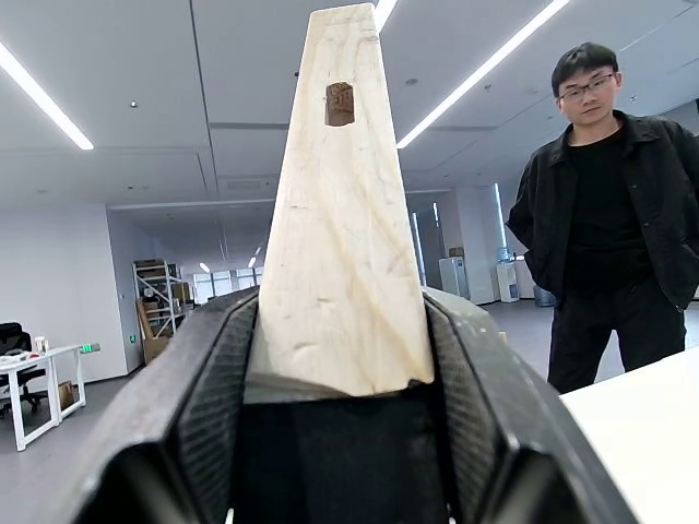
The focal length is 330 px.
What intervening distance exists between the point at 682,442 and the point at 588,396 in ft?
0.634

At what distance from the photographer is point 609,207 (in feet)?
3.327

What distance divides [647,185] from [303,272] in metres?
1.266

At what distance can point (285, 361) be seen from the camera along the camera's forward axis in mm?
71

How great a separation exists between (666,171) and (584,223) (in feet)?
0.764

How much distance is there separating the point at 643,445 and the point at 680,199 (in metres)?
0.818

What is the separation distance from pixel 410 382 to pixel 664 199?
1.270 m

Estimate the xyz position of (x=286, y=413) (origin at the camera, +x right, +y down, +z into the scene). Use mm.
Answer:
(-13, 28, 69)

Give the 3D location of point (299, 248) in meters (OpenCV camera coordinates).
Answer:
(-0.013, -0.008, 0.085)

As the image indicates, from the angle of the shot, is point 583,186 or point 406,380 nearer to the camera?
point 406,380

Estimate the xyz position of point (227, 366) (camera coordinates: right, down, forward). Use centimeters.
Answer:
(-2.4, 1.7, 6.5)

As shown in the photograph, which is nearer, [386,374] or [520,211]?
[386,374]

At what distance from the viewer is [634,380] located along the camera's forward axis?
710 mm

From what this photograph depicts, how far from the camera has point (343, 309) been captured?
0.076 metres

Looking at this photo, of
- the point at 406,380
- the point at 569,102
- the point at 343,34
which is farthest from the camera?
the point at 569,102

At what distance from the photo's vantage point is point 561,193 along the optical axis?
3.470ft

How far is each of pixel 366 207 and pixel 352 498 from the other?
0.218 feet

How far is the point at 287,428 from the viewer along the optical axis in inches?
2.71

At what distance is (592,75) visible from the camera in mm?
928

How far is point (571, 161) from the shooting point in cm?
104.1

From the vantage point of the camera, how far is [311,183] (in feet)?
0.307

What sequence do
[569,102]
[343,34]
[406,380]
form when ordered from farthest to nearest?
[569,102] → [343,34] → [406,380]
